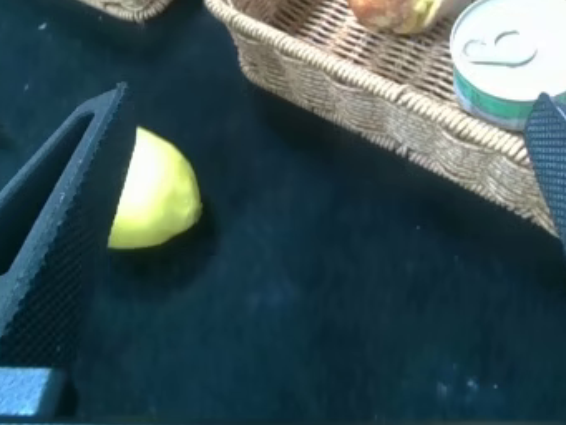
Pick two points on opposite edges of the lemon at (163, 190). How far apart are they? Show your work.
Actual span ≈ 5.1 cm
Opposite edges: (149, 245), (174, 149)
Apparent span = √((174 − 149)² + (245 − 149)²) = 99 px
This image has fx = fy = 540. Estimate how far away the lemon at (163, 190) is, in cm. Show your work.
Distance = focal length × actual span ÷ apparent span = 540 × 5.1 ÷ 99 = 27.8 cm
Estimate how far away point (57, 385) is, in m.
0.063
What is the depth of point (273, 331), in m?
0.270
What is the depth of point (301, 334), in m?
0.267
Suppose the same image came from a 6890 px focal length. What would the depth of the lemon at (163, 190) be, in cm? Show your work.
Distance = focal length × actual span ÷ apparent span = 6890 × 5.1 ÷ 99 = 354.9 cm
